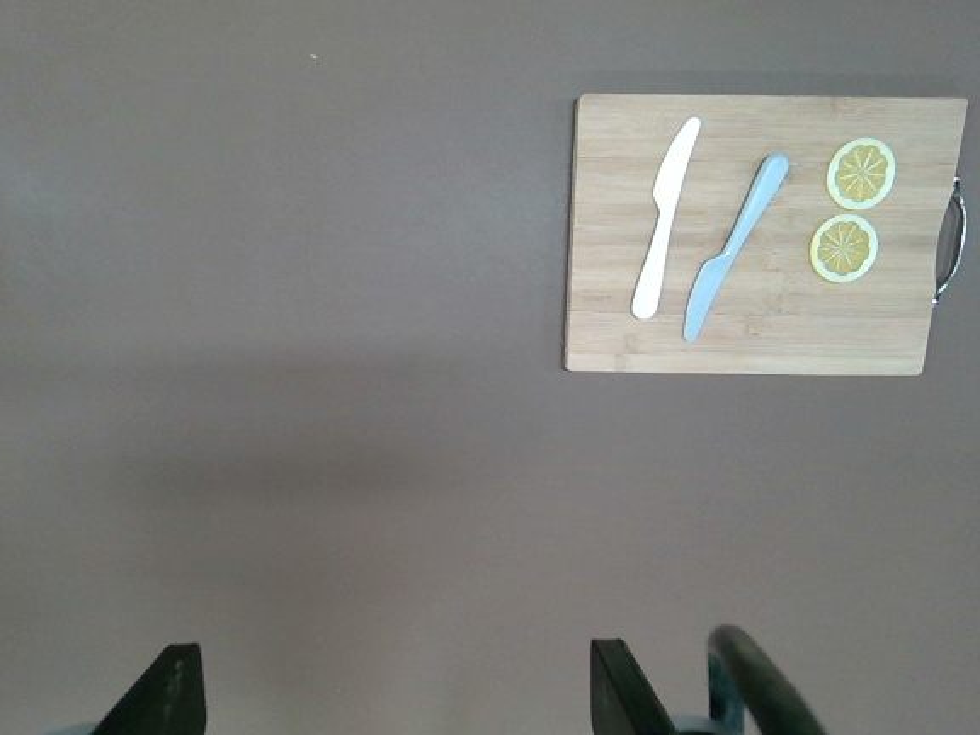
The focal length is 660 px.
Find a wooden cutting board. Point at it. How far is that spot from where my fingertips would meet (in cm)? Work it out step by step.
Where the fingertips would meet: pixel (396, 650), depth ≈ 16.4 cm
Wooden cutting board: pixel (778, 319), depth ≈ 59.1 cm
Ahead = object depth − fingertip depth = 59.1 − 16.4 = 42.7 cm
Right of the fingertips ≈ 31.7 cm
Down from the fingertips ≈ -14.3 cm
Straight-line distance = √(ahead² + right² + down²) = √(42.7² + 31.7² + (-14.3)²) = 55.1 cm
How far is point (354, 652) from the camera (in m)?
0.670
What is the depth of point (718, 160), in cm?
56.3
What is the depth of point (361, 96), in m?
0.568
